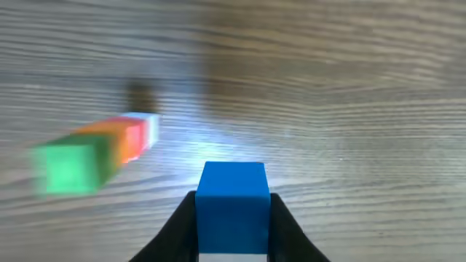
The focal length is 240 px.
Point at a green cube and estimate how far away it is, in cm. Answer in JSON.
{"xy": [73, 159], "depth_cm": 11.9}
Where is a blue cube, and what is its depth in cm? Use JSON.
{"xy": [231, 193], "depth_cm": 8.1}
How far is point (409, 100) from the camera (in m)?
0.201
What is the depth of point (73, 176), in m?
0.121
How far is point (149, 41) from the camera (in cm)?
18.8
